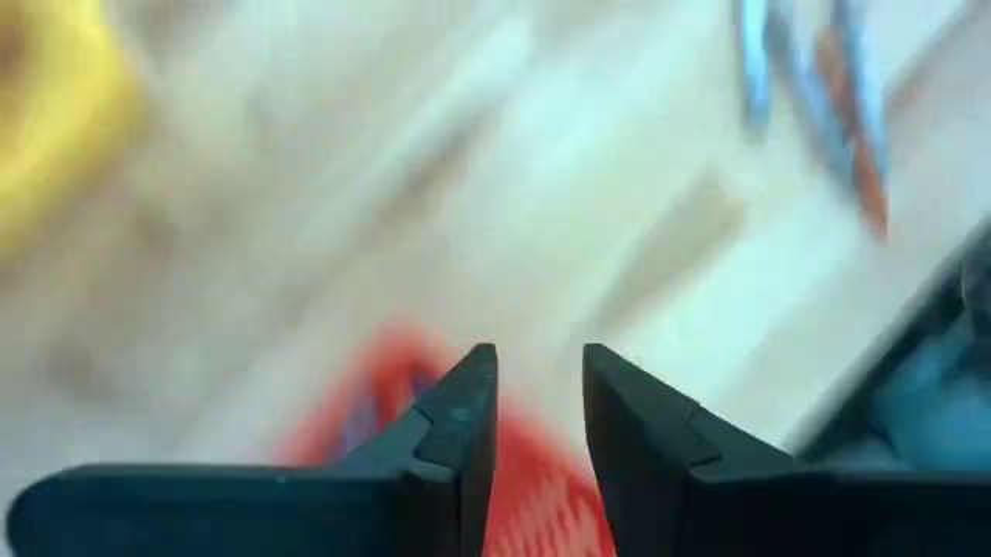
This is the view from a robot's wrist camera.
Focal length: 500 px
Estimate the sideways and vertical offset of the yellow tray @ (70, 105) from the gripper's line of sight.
6 inches left, then 2 inches up

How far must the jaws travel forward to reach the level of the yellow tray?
3 inches

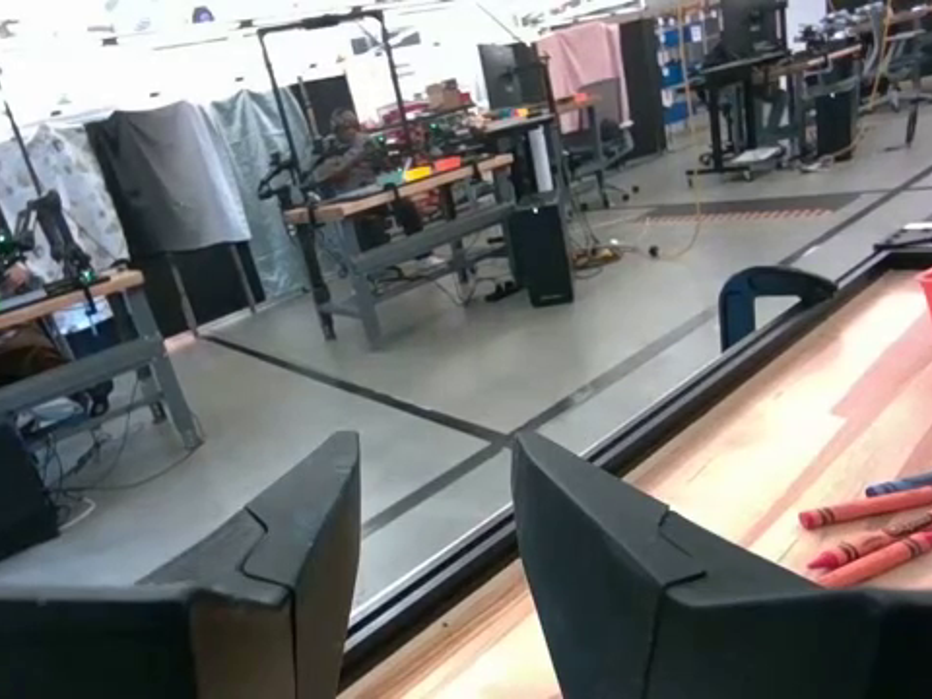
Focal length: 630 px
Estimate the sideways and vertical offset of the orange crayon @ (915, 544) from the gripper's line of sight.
10 inches right, then 5 inches down

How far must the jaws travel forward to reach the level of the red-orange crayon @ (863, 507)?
8 inches

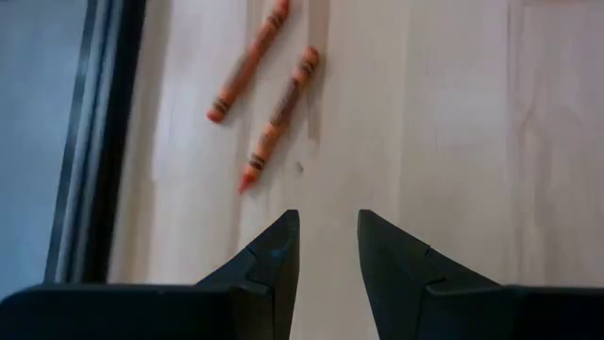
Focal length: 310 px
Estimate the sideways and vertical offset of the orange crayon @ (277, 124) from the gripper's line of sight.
1 inch left, then 1 inch up

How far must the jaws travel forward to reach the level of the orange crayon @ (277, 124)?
3 inches

